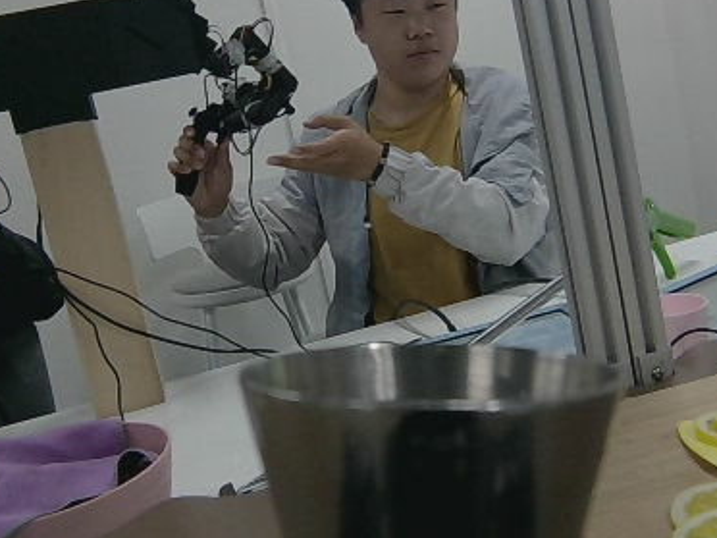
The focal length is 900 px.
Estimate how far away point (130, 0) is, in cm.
115.7
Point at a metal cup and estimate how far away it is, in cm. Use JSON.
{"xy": [432, 469], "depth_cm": 18.6}
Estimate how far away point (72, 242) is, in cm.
116.8
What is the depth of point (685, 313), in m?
0.931
